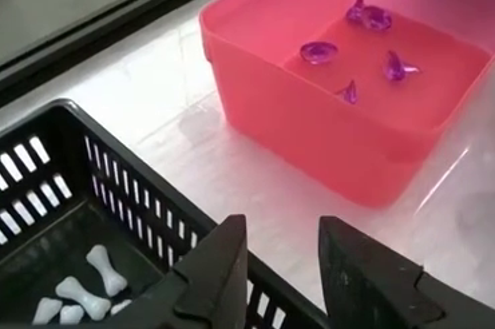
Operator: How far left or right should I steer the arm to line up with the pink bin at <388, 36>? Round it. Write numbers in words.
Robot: Right nine centimetres.
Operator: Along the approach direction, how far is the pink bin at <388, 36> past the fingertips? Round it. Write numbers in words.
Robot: Twenty-two centimetres.
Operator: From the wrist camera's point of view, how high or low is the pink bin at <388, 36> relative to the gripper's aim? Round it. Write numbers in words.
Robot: Up three centimetres.
